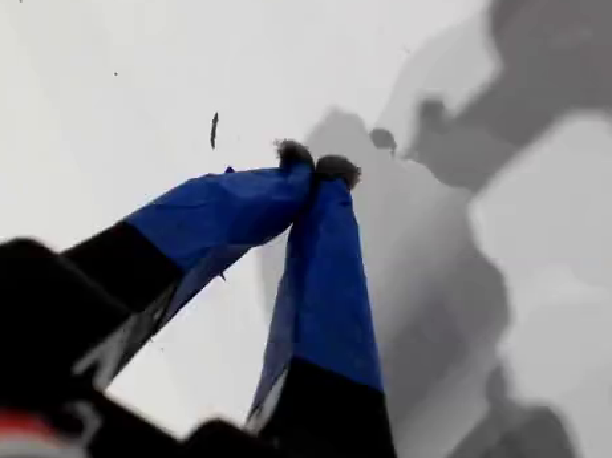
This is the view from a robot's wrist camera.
Query: how far is the point at x=438, y=319 from the point at x=481, y=82 in real life
Result: 6.4 centimetres
Query: depth from camera for the point at x=108, y=19
Result: 22.3 centimetres
Query: Check whether the distance from the camera to the point at x=452, y=44 exceeds 7 centimetres. Answer yes or no.
Result: Yes
Query: So which is further, the point at x=583, y=206 or the point at x=335, y=7?
Result: The point at x=335, y=7
